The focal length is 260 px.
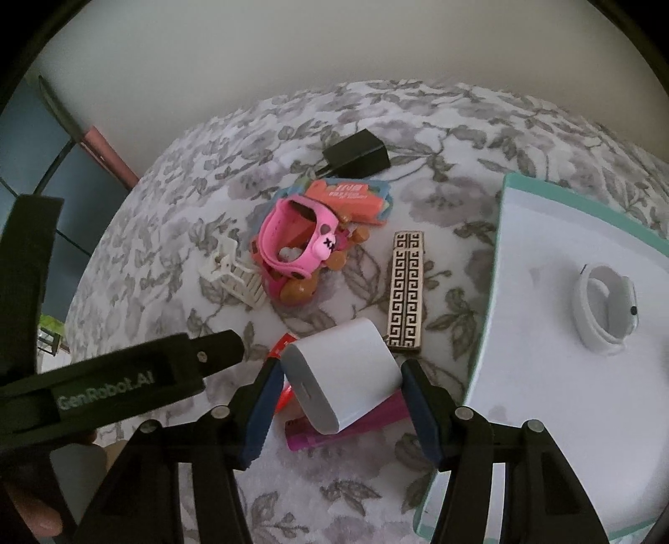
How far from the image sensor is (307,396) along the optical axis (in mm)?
103

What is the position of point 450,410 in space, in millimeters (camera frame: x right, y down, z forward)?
(38, 39, 75)

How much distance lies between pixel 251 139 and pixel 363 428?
42.3 cm

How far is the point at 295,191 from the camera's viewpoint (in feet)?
0.70

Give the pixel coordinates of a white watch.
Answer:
(606,309)

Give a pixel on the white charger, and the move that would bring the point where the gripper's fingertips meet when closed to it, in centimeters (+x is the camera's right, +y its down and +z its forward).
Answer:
[343, 374], offset (0.0, -0.5, -3.2)

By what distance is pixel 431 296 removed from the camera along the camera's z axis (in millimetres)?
161

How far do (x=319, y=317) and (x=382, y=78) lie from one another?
430 millimetres

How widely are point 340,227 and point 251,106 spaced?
20.38 inches

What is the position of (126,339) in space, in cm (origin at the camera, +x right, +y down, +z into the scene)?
(-27.6, 5.8, 24.5)

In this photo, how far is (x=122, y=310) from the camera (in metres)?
0.27

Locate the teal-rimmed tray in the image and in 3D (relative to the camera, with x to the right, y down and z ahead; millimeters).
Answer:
[498,250], at (91, -25, 126)

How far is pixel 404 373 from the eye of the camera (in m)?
0.10

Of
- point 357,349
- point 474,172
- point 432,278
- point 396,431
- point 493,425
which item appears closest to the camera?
point 493,425

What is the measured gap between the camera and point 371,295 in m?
0.17

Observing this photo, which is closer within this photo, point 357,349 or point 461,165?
point 357,349

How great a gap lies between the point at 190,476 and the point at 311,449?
0.404ft

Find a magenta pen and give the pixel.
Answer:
(351,430)

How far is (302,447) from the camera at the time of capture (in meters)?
0.14

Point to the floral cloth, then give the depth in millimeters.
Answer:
(175, 234), 288 millimeters

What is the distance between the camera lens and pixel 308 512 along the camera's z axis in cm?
12.2

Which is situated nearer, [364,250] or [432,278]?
[432,278]
